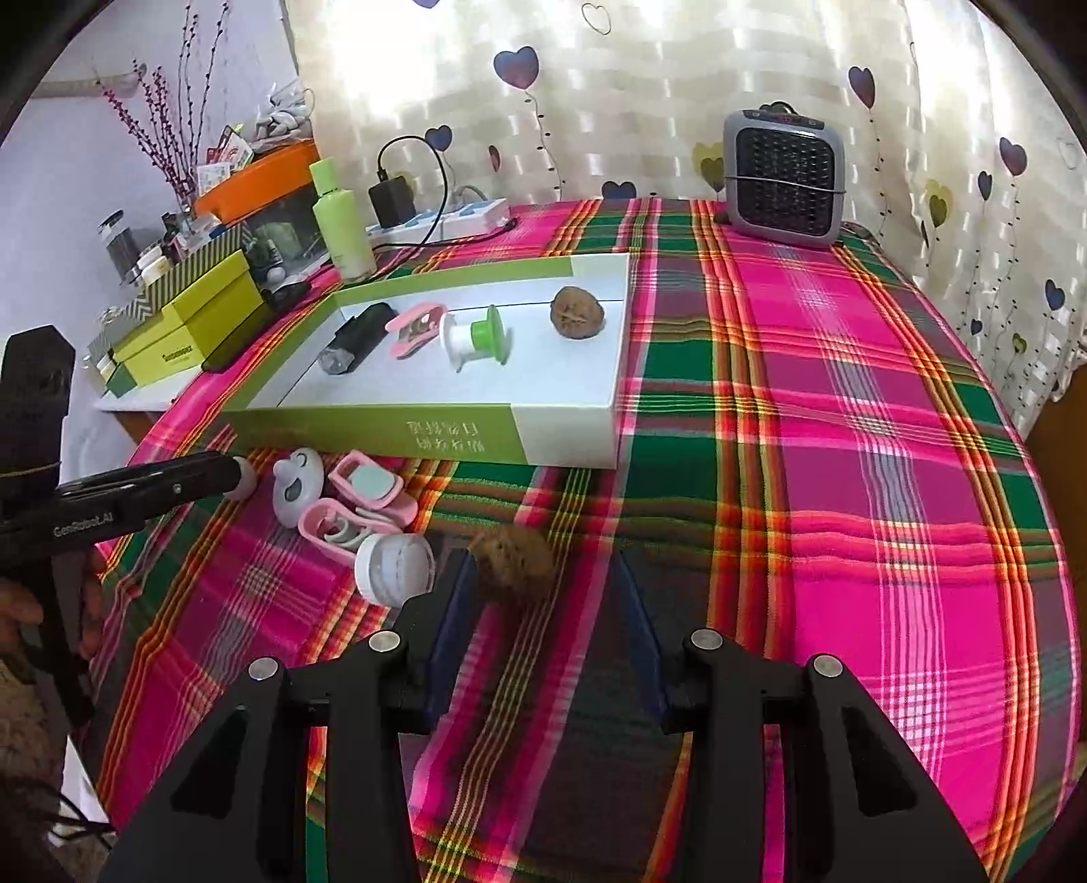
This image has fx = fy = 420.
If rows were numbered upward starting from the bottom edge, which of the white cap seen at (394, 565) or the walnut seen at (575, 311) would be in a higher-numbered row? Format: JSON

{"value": "the walnut"}

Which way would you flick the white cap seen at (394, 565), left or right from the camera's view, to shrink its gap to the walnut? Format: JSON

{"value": "right"}

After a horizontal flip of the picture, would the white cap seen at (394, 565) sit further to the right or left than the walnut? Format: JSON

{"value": "right"}

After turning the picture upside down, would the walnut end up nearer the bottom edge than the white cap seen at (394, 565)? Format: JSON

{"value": "yes"}

